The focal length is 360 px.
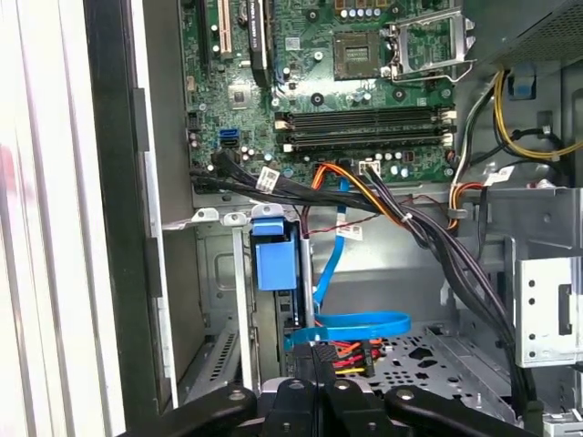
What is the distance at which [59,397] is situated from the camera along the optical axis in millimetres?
191

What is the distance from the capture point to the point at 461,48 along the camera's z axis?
0.303 metres

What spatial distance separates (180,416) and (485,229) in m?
0.253

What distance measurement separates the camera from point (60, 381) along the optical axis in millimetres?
190

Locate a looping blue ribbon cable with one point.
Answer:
[359, 323]

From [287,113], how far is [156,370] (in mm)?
229

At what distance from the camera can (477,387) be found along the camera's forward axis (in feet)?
0.815

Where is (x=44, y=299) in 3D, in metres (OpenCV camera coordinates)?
(-0.128, 0.040, 0.187)

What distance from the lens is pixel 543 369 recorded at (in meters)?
0.221

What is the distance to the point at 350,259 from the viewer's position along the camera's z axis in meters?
0.358

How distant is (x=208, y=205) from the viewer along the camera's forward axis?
0.346m

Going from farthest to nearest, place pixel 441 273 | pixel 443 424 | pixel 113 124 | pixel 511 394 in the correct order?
1. pixel 441 273
2. pixel 511 394
3. pixel 113 124
4. pixel 443 424

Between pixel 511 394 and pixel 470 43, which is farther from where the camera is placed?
pixel 470 43

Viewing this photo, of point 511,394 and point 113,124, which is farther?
point 511,394

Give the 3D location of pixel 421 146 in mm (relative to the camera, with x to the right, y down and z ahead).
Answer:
(122, -71, 333)

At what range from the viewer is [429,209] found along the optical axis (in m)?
0.343

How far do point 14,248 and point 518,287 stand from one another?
26.8cm

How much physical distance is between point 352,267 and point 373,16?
0.233 metres
